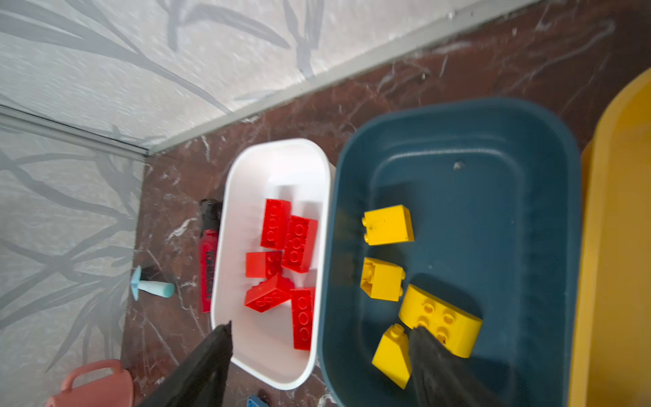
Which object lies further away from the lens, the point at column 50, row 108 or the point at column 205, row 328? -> Given the point at column 50, row 108 and the point at column 205, row 328, the farther one from the lens is the point at column 50, row 108.
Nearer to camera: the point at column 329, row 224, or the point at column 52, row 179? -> Comparing the point at column 329, row 224 and the point at column 52, row 179, the smaller distance from the camera belongs to the point at column 329, row 224.
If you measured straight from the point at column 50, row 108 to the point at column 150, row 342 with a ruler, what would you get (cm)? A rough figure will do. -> The point at column 50, row 108 and the point at column 150, row 342 sit about 51 cm from each other.
